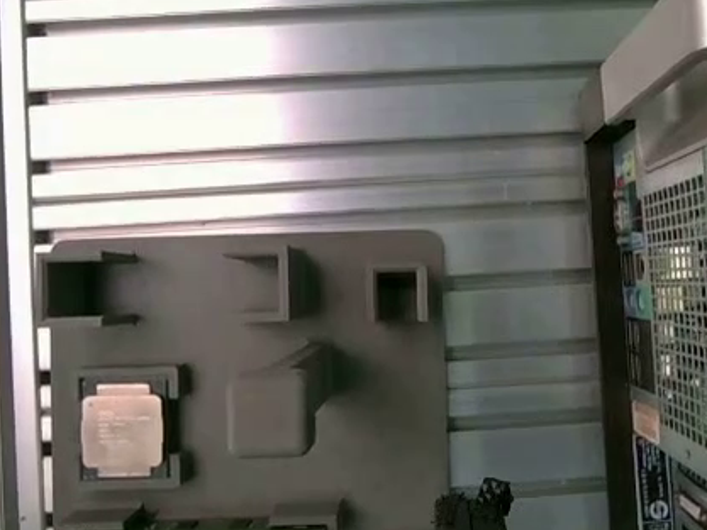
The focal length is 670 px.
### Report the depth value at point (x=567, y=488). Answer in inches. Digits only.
14.6

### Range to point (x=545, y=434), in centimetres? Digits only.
37.2

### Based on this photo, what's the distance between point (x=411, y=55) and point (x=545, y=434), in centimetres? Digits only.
23.0

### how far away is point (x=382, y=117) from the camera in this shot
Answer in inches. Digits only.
15.1

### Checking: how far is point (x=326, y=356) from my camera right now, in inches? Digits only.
14.4

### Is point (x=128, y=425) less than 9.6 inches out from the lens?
No.

